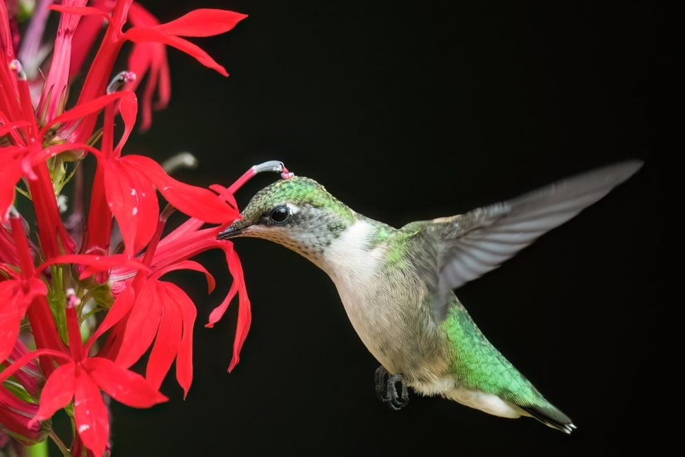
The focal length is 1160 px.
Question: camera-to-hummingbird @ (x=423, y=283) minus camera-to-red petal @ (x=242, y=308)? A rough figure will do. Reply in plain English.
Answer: It's 0.05 metres deeper.

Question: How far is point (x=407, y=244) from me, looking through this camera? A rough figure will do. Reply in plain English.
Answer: The depth is 0.24 metres.

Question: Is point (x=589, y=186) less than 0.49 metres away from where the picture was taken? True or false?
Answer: true

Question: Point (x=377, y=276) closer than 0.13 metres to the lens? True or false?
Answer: false

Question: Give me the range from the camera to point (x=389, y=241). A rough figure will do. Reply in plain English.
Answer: Estimated at 0.24 metres.

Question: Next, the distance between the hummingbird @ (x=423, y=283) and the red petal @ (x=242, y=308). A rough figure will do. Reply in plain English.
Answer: ~0.06 metres

